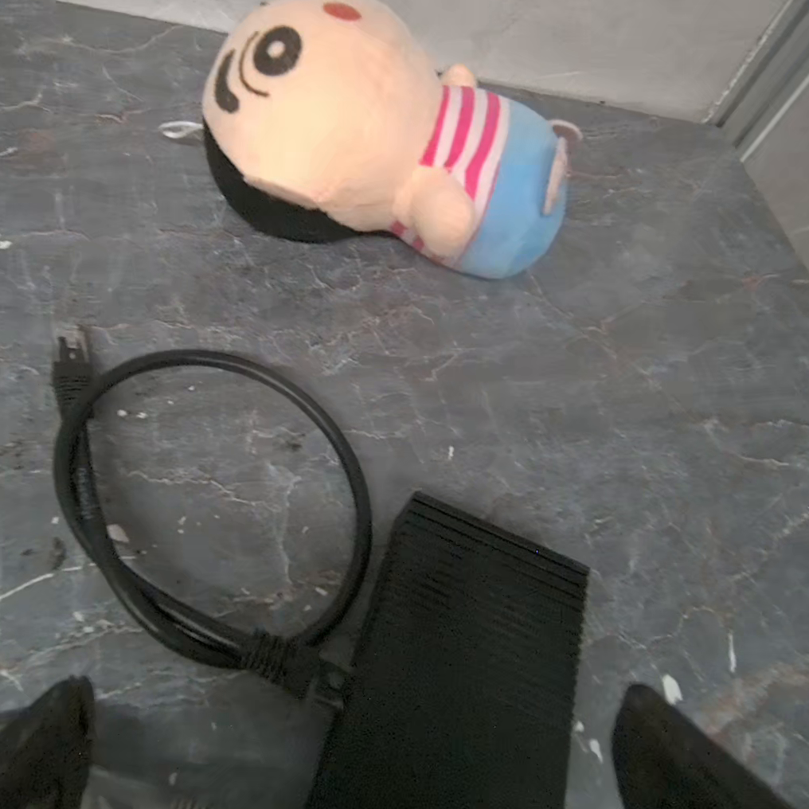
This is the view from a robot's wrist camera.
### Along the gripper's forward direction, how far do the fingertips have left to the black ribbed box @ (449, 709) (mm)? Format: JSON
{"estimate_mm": 39}

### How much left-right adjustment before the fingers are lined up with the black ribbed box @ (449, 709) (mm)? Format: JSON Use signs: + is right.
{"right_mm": 29}

